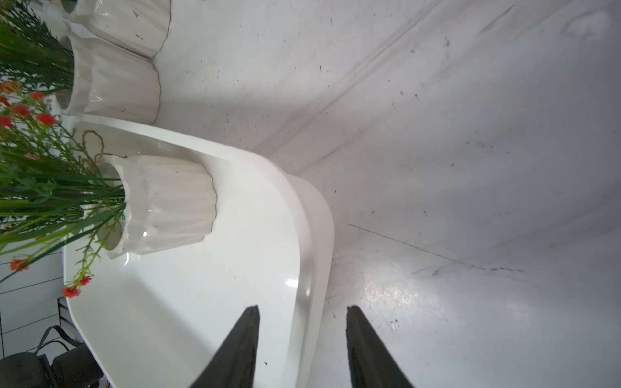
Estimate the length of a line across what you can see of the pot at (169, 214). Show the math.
Actual size: about 8.2 cm
Opposite edges: (156, 156), (162, 249)
Size in the image = sqrt((162 - 156)^2 + (249 - 156)^2) = 93 px
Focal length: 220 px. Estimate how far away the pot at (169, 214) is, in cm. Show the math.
Depth = focal length * actual size / size in the image = 220 * 8.2 / 93 = 19.4 cm
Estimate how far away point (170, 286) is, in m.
0.29
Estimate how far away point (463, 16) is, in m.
0.12
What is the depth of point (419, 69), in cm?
13.4
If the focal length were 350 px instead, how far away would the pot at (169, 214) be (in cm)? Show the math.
Depth = focal length * actual size / size in the image = 350 * 8.2 / 93 = 30.9 cm
